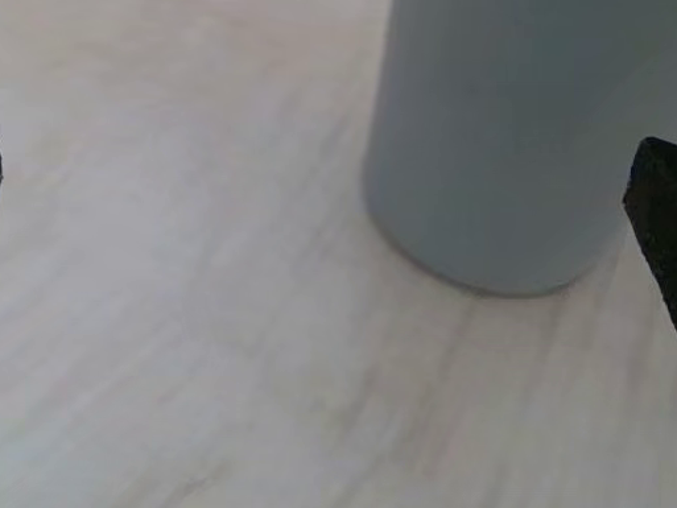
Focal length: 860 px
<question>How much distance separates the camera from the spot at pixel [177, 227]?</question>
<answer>Depth: 8.7 in.</answer>
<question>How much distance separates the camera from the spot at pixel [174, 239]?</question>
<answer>Depth: 8.6 in.</answer>
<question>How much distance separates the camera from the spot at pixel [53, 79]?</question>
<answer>Depth: 9.8 in.</answer>
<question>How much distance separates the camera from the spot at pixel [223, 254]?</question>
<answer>Depth: 8.6 in.</answer>
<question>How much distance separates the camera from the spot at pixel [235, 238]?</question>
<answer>Depth: 8.7 in.</answer>
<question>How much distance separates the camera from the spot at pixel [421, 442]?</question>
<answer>Depth: 7.7 in.</answer>
